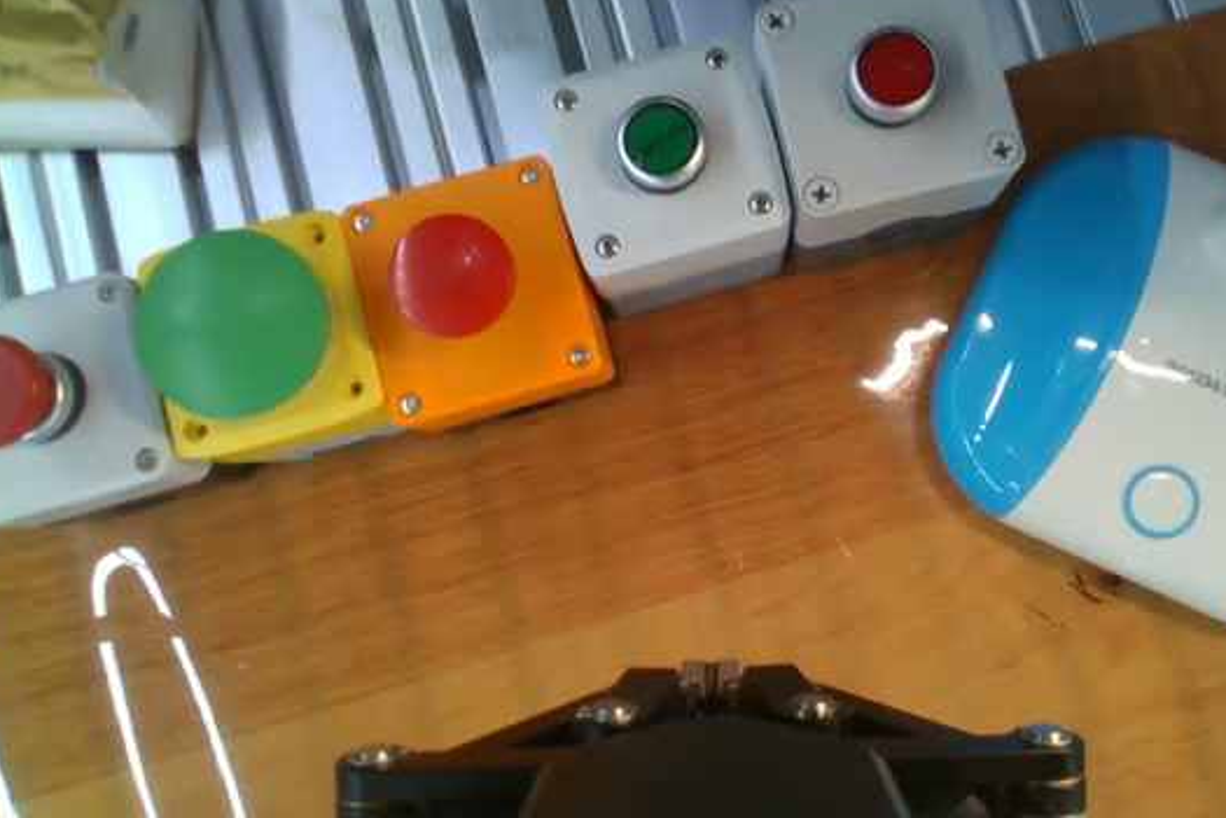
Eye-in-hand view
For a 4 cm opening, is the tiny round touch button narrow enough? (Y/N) Y
